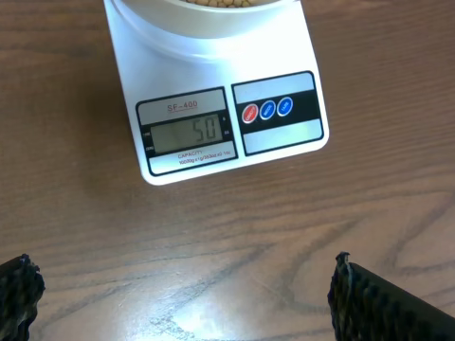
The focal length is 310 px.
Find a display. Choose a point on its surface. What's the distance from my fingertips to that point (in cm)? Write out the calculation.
Where the fingertips would meet: at (185, 279), depth ≈ 9.5 cm
Display: at (189, 133), depth ≈ 22.6 cm
Forward = object depth - fingertip depth = 22.6 - 9.5 = 13.1 cm
Right of the fingertips ≈ 0.2 cm
Down from the fingertips ≈ -6.1 cm
Distance = sqrt(forward^2 + right^2 + down^2) = sqrt(13.1^2 + 0.2^2 + (-6.1)^2) = 14.5 cm
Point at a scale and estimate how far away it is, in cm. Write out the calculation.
Pixel: (225, 100)
Opposite edges: (124, 94), (313, 54)
Apparent size = sqrt((313 - 124)^2 + (94 - 54)^2) = 193 px
Actual size ≈ 14.9 cm
Distance = focal length * actual size / apparent size = 310 * 14.9 / 193 = 23.9 cm
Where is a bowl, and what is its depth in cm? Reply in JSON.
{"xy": [189, 19], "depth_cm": 16.0}
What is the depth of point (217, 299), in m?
0.237
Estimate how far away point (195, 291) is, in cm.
23.5
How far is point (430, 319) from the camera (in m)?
0.062
